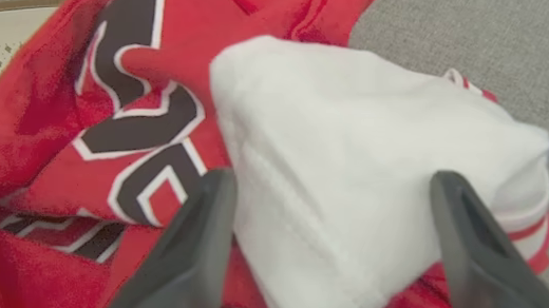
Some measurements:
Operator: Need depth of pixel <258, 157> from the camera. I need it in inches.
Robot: Maybe 5 inches.
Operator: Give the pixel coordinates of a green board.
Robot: I can't see the green board here.
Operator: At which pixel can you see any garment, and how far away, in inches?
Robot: <25, 238>, 6 inches
